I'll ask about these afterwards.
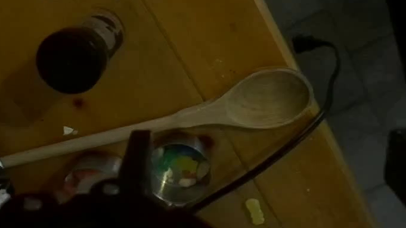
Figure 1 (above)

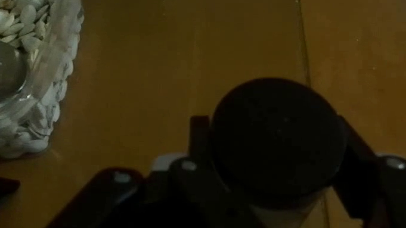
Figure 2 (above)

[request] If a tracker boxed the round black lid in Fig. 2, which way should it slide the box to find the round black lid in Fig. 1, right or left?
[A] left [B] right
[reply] [A] left
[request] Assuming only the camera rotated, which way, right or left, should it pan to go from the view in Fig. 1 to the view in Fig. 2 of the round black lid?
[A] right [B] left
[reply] [B] left
